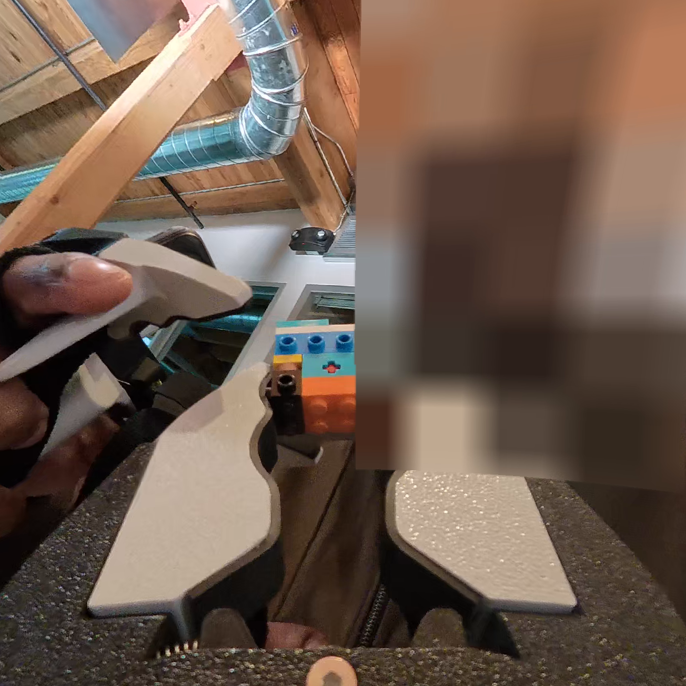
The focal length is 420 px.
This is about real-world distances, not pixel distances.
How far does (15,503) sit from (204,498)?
11.6cm

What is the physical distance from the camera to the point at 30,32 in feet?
11.211

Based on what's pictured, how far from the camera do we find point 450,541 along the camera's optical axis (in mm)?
68

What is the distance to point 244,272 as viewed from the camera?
3.203m

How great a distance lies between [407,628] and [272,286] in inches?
111.61

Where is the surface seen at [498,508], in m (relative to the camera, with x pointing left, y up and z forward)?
(-0.028, -0.031, 0.075)

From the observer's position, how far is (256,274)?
10.222 ft

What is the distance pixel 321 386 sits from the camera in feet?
0.361

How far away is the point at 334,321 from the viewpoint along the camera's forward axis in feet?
9.430

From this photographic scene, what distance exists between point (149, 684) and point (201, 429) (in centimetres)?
5.5

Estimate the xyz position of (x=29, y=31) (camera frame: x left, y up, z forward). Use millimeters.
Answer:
(2327, 2253, 3402)

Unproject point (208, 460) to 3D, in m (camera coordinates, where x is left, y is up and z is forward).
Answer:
(0.028, -0.025, 0.085)

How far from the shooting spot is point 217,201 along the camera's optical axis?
3863 millimetres

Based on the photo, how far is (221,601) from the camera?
0.201ft

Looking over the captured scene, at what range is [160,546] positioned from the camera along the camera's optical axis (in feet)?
0.217
